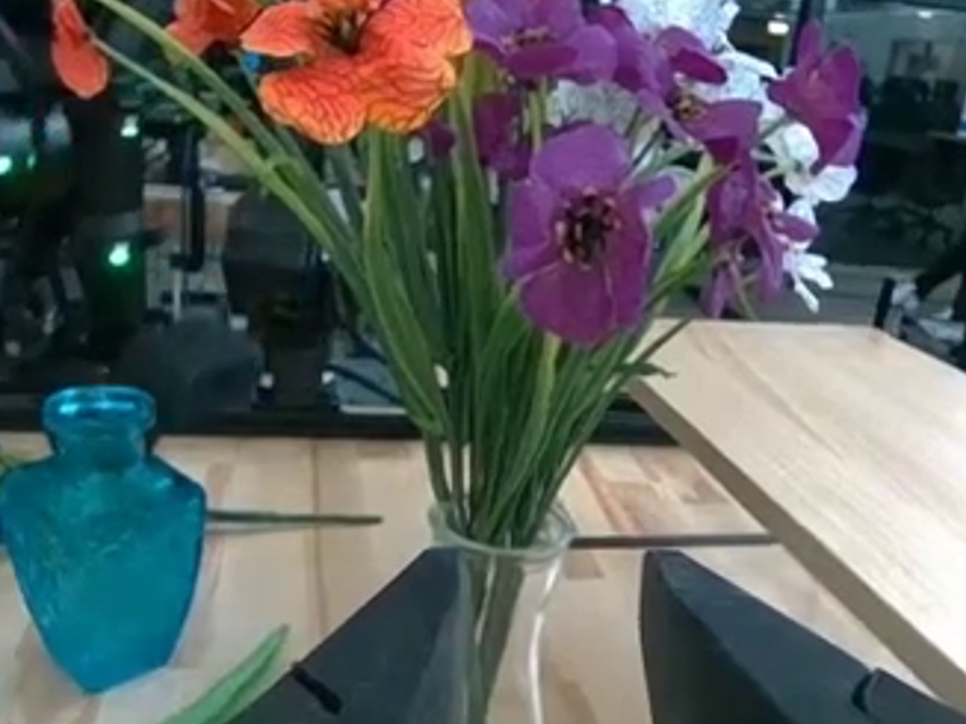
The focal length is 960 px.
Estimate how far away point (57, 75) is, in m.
0.390
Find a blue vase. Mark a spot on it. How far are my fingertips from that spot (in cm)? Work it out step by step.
Where the fingertips would meet: pixel (576, 600), depth ≈ 10.9 cm
Blue vase: pixel (96, 506), depth ≈ 39.3 cm
Ahead = object depth - fingertip depth = 39.3 - 10.9 = 28.4 cm
Right of the fingertips ≈ -17.0 cm
Down from the fingertips ≈ 1.0 cm
Total distance = sqrt(ahead^2 + right^2 + down^2) = sqrt(28.4^2 + (-17.0)^2 + 1.0^2) = 33.1 cm
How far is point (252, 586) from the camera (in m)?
0.516
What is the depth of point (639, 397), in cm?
44.7
